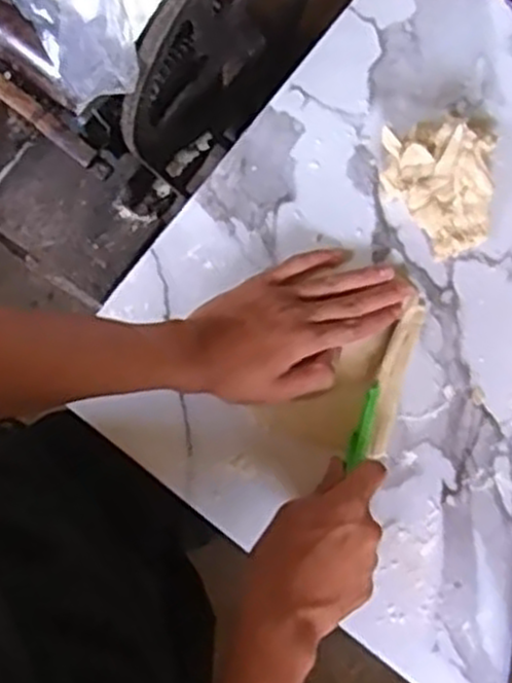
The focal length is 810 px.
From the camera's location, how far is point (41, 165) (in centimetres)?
88.2

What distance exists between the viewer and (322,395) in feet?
2.03

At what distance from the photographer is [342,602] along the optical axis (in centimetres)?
53.0

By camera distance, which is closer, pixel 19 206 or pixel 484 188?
pixel 484 188

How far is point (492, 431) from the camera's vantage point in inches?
24.42

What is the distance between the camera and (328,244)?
2.112 feet

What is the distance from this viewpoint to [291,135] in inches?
25.87

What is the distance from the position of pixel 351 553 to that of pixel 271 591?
0.199 feet

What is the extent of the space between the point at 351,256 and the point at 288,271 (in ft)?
0.18

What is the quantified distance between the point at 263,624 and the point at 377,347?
22.5 cm

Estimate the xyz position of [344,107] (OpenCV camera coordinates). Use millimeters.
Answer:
(74, -195, 662)

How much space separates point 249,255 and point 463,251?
0.17 m

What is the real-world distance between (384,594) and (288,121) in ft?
1.23

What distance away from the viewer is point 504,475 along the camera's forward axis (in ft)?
2.02

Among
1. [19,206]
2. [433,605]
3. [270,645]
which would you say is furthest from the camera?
[19,206]

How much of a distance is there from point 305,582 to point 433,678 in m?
0.16

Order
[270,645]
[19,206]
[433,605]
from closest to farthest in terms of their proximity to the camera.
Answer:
[270,645], [433,605], [19,206]

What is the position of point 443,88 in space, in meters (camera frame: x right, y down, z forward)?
(0.157, -0.211, 0.664)

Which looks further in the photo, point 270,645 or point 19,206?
point 19,206

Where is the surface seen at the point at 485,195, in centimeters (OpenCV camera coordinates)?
(18.0, -11.5, 62.8)

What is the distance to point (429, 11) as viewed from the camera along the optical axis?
2.211ft

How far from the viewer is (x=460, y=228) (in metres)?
0.63
